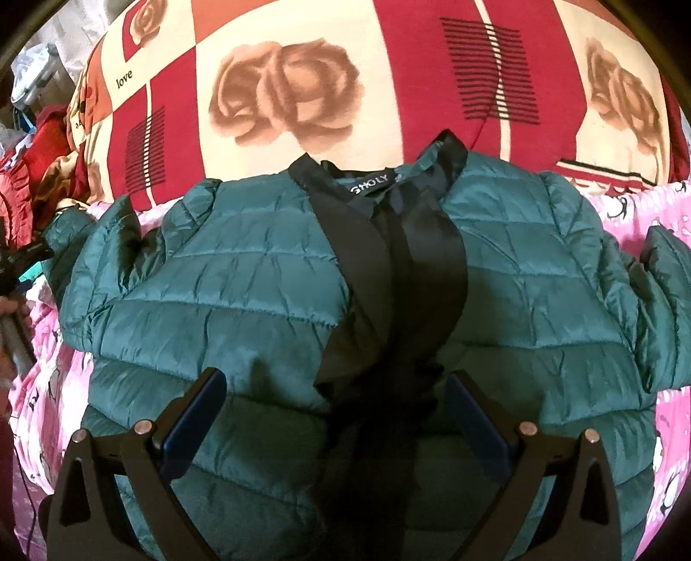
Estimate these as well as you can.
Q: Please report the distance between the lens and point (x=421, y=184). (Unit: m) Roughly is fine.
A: 0.19 m
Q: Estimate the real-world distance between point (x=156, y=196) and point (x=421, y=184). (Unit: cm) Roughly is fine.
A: 39 cm
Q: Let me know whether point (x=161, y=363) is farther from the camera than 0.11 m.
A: yes
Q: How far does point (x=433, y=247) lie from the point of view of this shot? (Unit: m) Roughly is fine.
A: 0.16 m
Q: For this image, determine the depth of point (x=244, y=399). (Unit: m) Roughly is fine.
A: 0.12 m
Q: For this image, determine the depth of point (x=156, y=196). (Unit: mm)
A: 334 mm
